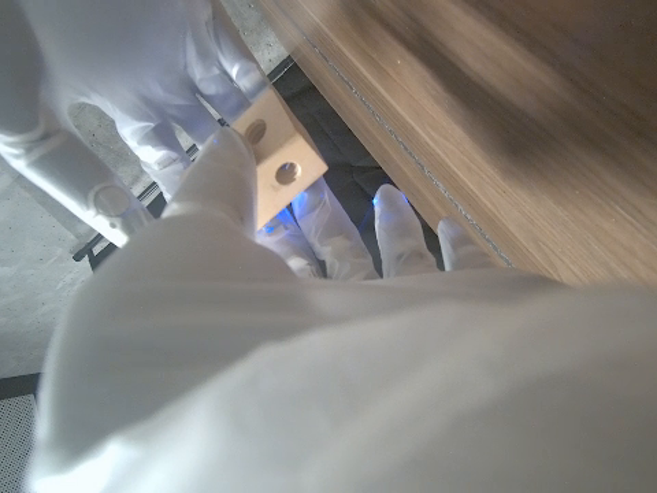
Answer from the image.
The camera sees the spot at (29, 277) at a depth of 99.5 cm.
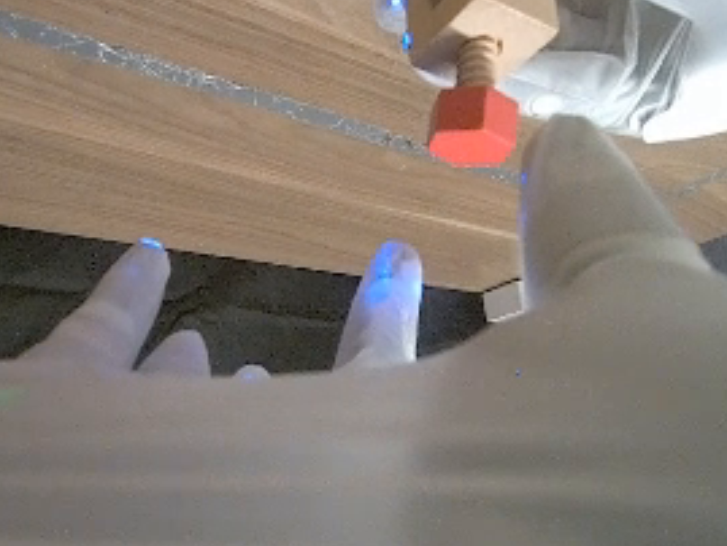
The camera sees the red-headed screw @ (471, 120) at a depth of 16.5 cm.
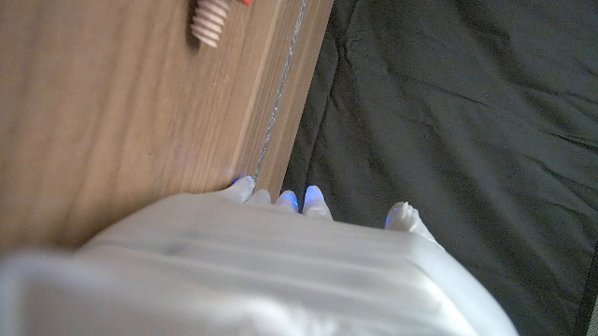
The camera sees the dark curtain @ (448, 112) at a depth of 51.3 cm.
